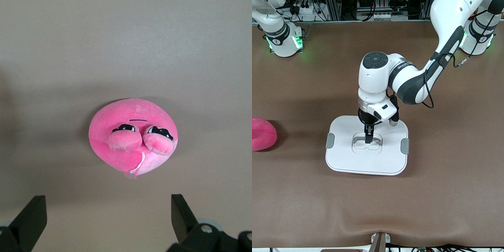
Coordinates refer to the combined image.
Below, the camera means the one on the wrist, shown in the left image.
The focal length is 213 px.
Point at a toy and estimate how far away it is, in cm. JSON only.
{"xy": [132, 134], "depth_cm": 33.0}
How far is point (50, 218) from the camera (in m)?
0.584
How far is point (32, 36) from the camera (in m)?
0.464
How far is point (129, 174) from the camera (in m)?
0.414
